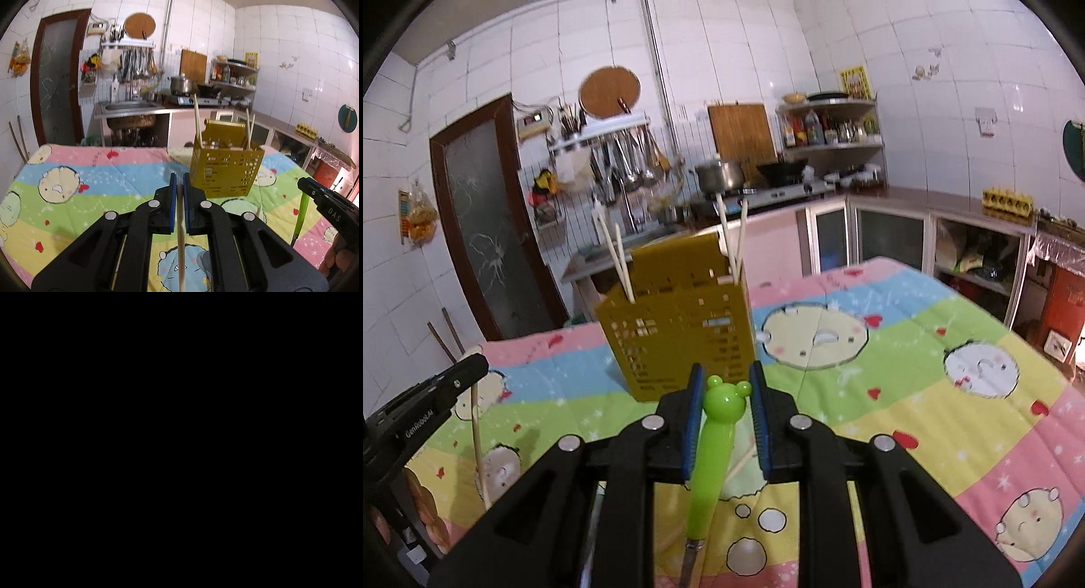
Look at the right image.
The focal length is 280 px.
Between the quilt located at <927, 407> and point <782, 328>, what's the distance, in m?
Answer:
About 0.223 metres
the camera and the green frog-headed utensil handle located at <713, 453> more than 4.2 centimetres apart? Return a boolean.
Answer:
True
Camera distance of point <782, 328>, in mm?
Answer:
About 378 millimetres
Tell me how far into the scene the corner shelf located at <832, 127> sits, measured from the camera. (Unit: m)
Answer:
About 1.628 metres
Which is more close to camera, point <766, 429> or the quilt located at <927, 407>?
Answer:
Point <766, 429>
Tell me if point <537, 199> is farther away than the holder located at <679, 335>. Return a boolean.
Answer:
True
